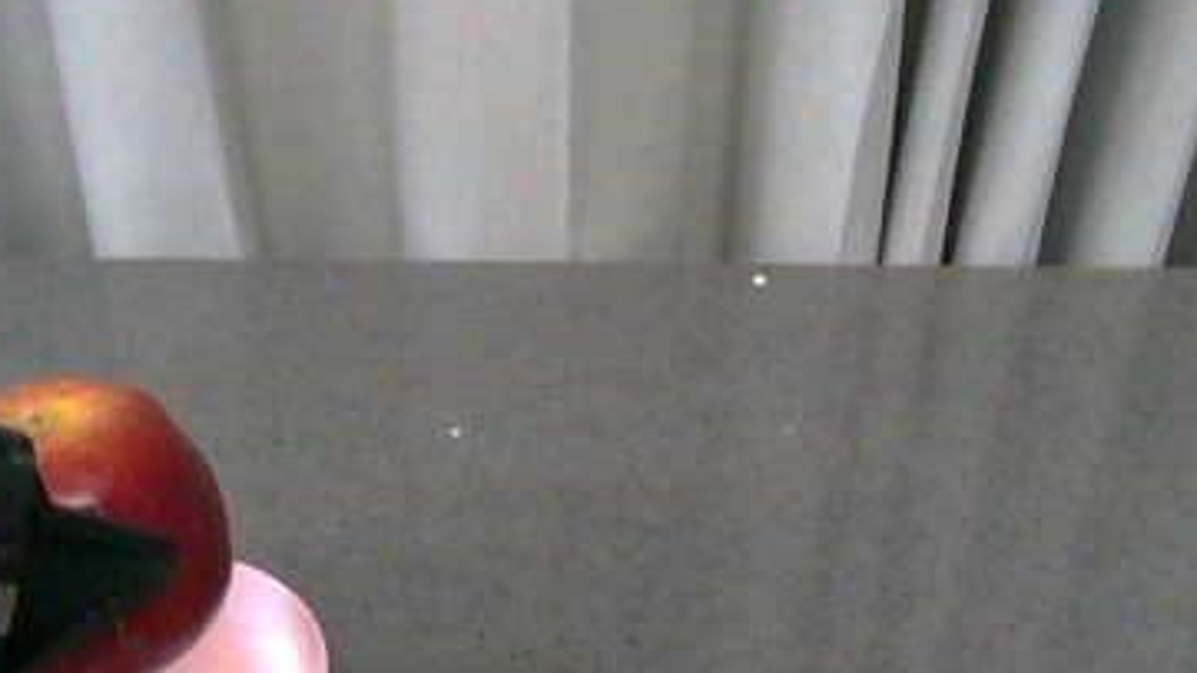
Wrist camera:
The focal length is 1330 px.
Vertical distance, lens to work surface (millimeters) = 302
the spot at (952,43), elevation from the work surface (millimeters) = 133
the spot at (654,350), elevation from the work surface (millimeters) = 0
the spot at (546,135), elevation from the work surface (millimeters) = 83
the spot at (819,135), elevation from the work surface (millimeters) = 85
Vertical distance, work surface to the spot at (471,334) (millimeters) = 0
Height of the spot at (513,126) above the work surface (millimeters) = 85
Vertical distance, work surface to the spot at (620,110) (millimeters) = 93
